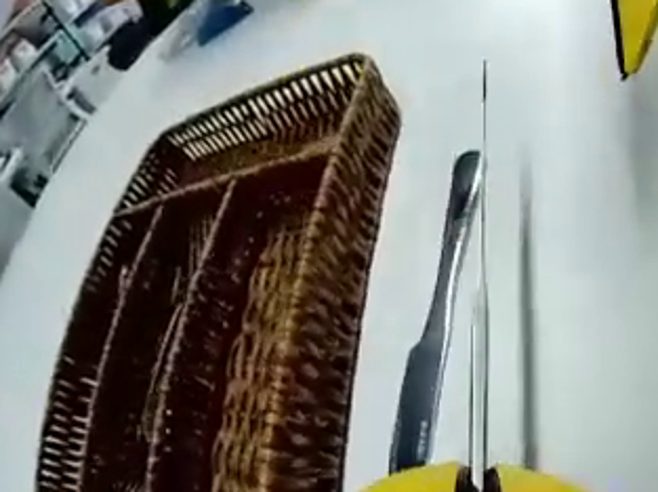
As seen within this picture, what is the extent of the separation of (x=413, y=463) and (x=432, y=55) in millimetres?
310

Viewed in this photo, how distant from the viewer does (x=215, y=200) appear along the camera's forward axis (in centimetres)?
31.2

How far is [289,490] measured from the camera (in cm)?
16.3

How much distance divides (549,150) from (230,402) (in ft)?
0.778

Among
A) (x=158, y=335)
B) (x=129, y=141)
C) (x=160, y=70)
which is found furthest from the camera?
(x=160, y=70)

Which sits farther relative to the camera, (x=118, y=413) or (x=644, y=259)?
(x=118, y=413)

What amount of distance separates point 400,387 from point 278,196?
0.494ft

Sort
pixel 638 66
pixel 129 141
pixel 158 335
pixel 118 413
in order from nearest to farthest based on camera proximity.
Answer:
pixel 638 66 → pixel 118 413 → pixel 158 335 → pixel 129 141

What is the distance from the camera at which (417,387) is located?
0.196m

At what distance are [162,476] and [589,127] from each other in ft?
1.018

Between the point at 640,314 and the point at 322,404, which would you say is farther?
the point at 322,404

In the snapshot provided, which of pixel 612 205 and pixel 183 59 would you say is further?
pixel 183 59

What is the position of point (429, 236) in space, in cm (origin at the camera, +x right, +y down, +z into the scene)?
(5.5, -0.5, 23.8)

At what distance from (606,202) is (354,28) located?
366 mm

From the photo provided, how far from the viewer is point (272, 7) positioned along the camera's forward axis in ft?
2.287

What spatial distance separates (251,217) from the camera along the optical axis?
0.295 m

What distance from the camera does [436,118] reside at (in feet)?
0.960

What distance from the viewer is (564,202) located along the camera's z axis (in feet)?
0.668

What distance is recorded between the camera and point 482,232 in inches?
8.71

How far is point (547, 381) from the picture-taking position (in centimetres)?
16.4

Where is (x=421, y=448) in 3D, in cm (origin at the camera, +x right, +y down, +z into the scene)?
(3.6, 8.9, 17.9)

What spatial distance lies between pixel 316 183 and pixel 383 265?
0.223ft

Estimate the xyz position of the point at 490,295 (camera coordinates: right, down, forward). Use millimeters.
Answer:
(76, 24, 200)
